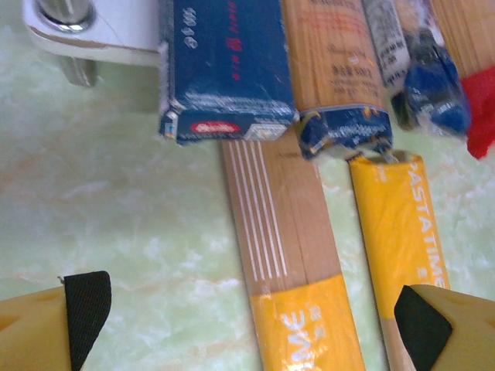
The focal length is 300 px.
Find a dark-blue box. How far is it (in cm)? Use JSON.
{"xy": [225, 69], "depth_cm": 15.6}
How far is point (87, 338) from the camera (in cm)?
9.0
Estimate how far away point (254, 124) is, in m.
0.168
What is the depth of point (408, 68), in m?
0.232
